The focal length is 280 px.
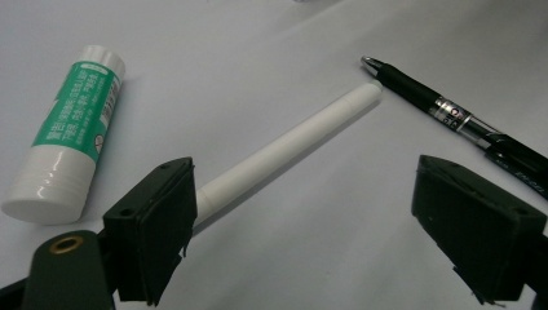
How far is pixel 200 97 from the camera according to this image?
17.0cm

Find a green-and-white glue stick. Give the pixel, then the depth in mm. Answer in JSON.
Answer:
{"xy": [69, 132], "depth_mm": 124}

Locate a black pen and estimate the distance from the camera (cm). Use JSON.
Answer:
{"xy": [465, 122], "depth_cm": 15.1}

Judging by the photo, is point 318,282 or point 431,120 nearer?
point 318,282

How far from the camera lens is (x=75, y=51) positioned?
0.20 meters

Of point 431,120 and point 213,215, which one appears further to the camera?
point 431,120

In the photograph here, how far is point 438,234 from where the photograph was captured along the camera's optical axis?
0.263 feet

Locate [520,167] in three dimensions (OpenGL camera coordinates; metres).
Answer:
(0.121, -0.006, -0.138)

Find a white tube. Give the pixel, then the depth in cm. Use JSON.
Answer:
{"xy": [291, 138], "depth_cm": 14.1}

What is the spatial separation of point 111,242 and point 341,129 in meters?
0.12

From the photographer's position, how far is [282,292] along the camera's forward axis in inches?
4.35

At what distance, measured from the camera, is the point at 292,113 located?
0.538 feet

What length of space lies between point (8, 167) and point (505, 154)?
0.25 meters

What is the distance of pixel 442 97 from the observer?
0.522 ft

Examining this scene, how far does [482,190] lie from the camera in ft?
0.22

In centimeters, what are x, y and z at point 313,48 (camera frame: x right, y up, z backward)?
(2.8, 7.6, -19.9)

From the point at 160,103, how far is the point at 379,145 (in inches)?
5.04

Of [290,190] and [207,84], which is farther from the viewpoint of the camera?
[207,84]

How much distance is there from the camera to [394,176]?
14.1 cm

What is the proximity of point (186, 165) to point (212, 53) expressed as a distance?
13.0 centimetres
